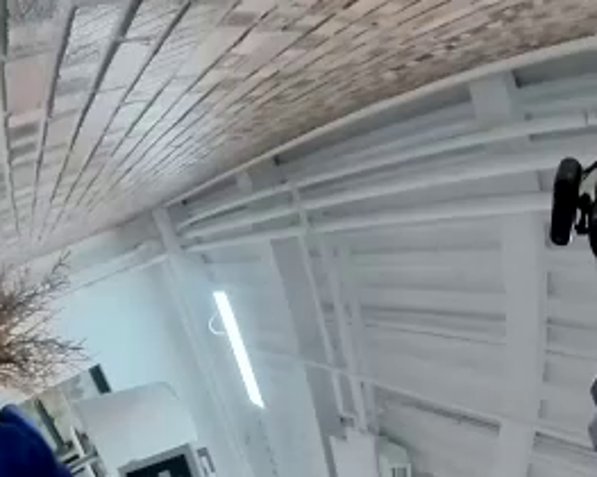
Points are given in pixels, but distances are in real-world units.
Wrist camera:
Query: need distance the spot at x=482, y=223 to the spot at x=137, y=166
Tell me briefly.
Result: roughly 1.70 meters
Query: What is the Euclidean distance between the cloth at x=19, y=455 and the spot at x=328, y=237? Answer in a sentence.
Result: They're about 2.37 meters apart.
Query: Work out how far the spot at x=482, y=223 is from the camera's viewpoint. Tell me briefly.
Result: Roughly 1.89 meters from the viewpoint.
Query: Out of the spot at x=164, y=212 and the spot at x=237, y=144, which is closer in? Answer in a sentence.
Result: It looks like the spot at x=237, y=144 is nearer.
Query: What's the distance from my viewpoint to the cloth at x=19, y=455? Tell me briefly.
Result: Looks like 0.19 meters.
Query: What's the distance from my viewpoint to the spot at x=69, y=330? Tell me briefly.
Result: Approximately 2.82 meters.
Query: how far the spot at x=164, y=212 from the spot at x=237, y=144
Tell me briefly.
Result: About 2.19 meters.
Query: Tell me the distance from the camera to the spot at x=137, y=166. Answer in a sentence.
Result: That's 0.99 meters.
